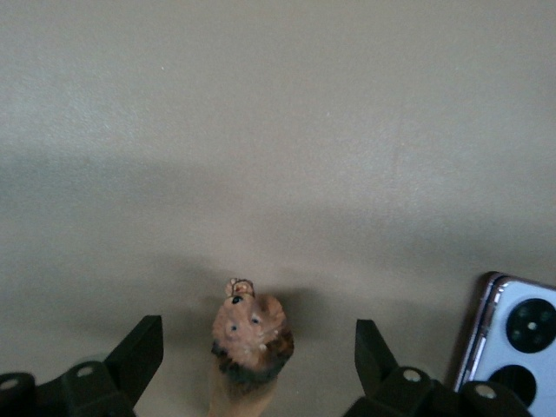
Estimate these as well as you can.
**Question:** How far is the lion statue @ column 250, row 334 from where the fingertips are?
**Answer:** 0.053m

